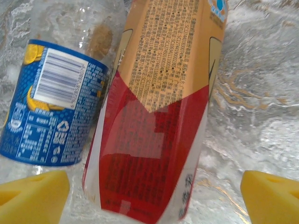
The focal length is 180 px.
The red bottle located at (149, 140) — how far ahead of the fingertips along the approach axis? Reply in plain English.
For the fingertips to be even with the red bottle located at (149, 140), the arm must advance 1 cm.
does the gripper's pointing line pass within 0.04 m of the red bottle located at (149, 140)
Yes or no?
Yes.
